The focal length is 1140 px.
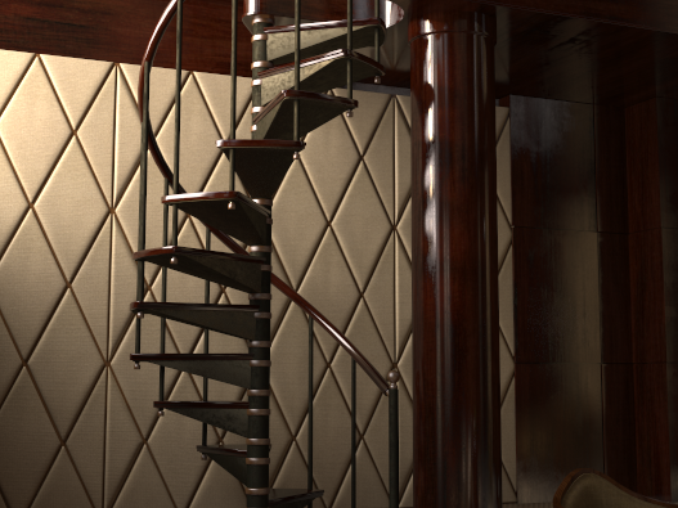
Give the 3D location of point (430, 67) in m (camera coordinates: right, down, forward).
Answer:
(0.33, -0.66, 4.03)

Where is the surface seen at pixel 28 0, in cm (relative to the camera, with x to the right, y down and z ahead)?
(-121, -99, 447)

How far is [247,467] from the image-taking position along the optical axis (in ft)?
13.0

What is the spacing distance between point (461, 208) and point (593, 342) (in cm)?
157

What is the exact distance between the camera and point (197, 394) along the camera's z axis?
4.48m

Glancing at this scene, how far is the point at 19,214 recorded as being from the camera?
4281mm

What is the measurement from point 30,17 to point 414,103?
1.58 m

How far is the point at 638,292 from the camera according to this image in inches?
207

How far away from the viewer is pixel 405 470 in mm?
4787

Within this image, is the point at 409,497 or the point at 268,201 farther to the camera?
the point at 409,497

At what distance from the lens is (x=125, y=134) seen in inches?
176

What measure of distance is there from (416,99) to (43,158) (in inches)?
56.3

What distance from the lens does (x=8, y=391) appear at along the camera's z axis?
166 inches

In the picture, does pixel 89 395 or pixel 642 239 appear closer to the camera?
pixel 89 395

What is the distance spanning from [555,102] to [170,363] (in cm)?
231

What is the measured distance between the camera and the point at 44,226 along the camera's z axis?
432cm

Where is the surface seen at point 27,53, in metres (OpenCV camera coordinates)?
(-1.18, -0.76, 4.35)

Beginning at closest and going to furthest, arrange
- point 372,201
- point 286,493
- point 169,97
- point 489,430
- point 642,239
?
1. point 489,430
2. point 286,493
3. point 169,97
4. point 372,201
5. point 642,239

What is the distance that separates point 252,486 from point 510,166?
6.60ft

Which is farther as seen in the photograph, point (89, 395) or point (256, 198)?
point (89, 395)

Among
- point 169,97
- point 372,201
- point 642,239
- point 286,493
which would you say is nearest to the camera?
point 286,493

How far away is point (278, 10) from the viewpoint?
13.4ft

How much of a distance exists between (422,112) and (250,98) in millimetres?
946
